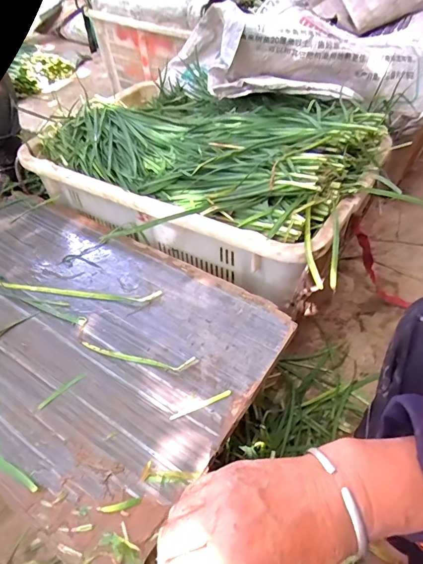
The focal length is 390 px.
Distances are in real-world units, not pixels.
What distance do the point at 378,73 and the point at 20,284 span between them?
0.808 m

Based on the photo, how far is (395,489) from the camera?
23.9 centimetres

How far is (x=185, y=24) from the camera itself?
1281 mm

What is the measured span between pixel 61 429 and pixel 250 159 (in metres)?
0.502

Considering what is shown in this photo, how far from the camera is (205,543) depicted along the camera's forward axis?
226mm

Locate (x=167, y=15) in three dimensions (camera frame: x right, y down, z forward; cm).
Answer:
(-14.8, -90.0, 131.1)

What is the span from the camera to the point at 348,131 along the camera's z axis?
65.7 centimetres

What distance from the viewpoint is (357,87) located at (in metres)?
0.831

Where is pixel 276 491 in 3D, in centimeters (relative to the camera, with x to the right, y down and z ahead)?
(4.0, 12.8, 23.7)

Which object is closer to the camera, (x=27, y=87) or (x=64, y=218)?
(x=64, y=218)

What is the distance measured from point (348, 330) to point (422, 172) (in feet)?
2.312

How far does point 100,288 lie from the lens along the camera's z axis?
653mm

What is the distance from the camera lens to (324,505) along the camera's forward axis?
0.765 feet

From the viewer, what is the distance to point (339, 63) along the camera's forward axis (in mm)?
798

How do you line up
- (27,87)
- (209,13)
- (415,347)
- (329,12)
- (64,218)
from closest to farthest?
(415,347) → (64,218) → (209,13) → (329,12) → (27,87)

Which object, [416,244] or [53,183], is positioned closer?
[53,183]

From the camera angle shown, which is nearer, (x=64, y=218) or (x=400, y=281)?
(x=64, y=218)

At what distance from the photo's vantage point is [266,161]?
64.4 centimetres

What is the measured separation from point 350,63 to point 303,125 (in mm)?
228

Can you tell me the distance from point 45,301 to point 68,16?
2342mm

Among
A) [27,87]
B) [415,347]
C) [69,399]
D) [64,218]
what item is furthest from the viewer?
[27,87]

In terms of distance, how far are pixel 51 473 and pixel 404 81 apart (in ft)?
3.137

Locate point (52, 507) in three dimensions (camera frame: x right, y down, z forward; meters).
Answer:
(-0.175, 0.247, 0.426)
